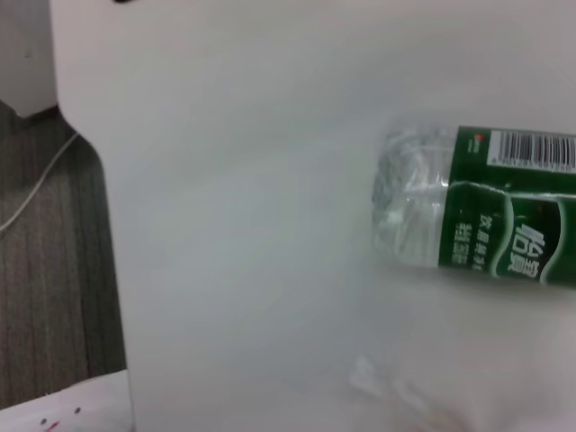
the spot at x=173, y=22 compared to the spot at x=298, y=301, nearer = the spot at x=298, y=301
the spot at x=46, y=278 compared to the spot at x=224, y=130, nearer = the spot at x=224, y=130
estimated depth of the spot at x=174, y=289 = 28.4 centimeters
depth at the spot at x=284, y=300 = 26.6 centimeters
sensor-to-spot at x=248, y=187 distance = 29.4 centimeters
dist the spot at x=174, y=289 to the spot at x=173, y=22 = 17.7 centimeters
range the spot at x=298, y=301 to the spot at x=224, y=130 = 11.0 centimeters
